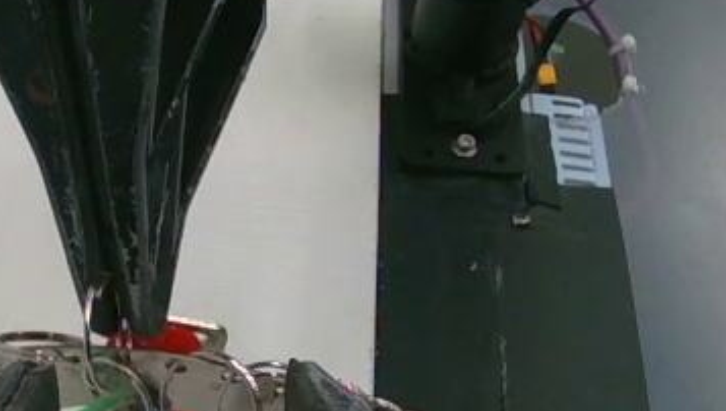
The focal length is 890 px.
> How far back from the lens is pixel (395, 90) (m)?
roughly 0.56 m
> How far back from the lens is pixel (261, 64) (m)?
roughly 0.56 m
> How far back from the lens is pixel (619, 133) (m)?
roughly 0.56 m
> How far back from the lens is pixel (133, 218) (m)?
roughly 0.16 m
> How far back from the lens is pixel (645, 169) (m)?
roughly 0.54 m
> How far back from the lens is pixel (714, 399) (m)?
roughly 0.45 m
